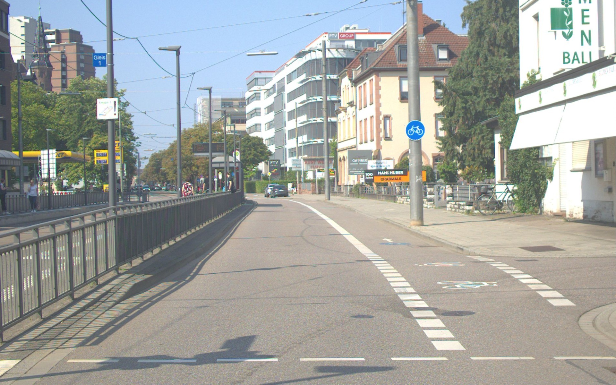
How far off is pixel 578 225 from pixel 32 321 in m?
21.0

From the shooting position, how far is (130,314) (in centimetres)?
1225

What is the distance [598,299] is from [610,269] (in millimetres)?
3703

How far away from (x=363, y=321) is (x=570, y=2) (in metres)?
19.3

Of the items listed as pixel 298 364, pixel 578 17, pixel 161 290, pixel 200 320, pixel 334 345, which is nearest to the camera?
pixel 298 364

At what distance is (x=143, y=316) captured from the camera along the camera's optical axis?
12024 mm

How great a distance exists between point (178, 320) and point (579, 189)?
23206 mm

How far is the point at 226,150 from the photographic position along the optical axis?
2082 inches

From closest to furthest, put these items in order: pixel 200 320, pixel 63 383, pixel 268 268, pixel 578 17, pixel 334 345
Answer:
pixel 63 383 → pixel 334 345 → pixel 200 320 → pixel 268 268 → pixel 578 17

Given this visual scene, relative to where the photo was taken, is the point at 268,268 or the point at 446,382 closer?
the point at 446,382

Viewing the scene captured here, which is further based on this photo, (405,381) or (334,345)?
(334,345)

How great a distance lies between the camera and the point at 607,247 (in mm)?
21098

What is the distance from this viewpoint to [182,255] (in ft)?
65.1

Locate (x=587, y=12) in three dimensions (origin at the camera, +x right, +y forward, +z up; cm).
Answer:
(737, 2877, 457)

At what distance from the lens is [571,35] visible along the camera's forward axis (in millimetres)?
28773

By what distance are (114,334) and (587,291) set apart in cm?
630

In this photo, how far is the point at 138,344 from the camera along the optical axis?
10069 mm

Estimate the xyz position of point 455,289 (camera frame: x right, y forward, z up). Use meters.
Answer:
(1.96, 14.43, -1.31)

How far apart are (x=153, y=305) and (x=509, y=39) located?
47.8 meters

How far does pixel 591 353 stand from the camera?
31.6 feet

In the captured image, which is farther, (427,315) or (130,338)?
(427,315)

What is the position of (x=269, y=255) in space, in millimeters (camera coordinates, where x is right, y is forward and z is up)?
(-709, 21604, -1305)

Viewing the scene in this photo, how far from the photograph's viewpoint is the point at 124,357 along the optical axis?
946 cm
